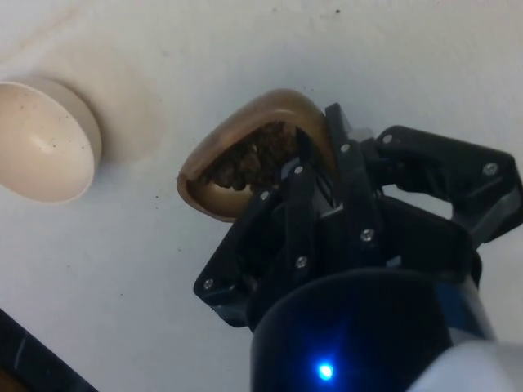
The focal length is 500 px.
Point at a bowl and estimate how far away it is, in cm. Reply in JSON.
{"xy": [50, 132], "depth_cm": 46.5}
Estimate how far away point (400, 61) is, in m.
0.376
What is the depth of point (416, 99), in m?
0.390
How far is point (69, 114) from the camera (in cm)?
40.4
